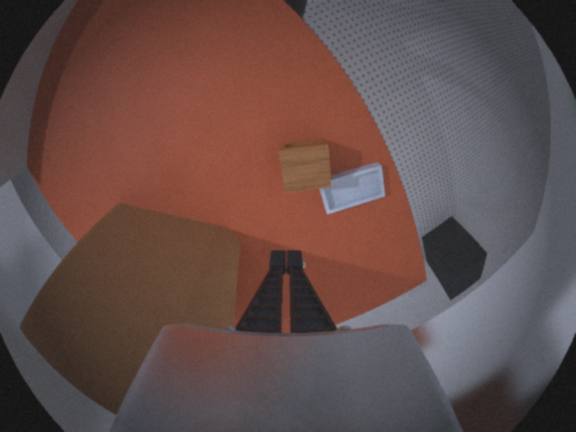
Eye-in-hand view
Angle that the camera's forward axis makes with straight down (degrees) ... 33
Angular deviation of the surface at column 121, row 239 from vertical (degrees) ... 0
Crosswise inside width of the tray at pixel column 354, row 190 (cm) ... 5
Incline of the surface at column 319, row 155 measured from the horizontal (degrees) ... 0
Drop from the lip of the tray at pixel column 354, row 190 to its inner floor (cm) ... 1
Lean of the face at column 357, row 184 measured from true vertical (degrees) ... 90
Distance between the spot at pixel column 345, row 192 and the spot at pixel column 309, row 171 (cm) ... 10
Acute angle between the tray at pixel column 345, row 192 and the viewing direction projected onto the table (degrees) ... 72
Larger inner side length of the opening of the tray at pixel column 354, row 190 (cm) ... 10
